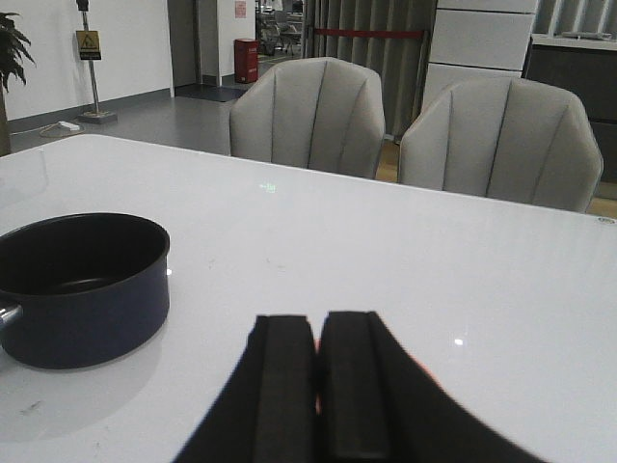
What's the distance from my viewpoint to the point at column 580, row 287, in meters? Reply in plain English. The range from the camera to the point at column 580, row 287 is 0.612 meters.
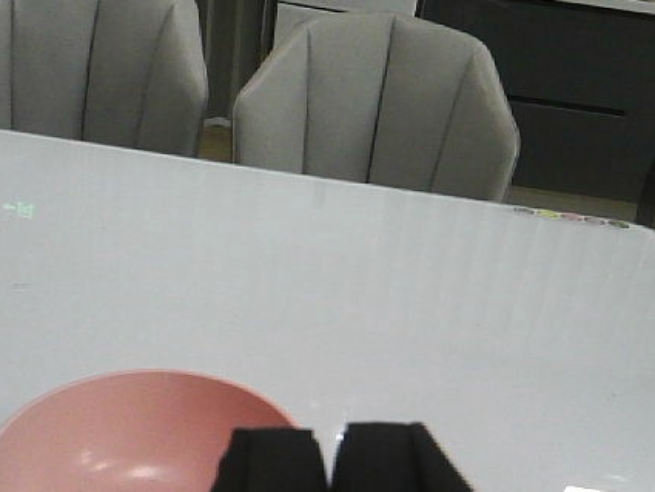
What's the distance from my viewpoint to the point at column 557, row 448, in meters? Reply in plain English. The range from the camera to the point at column 557, row 448 is 0.467 meters.
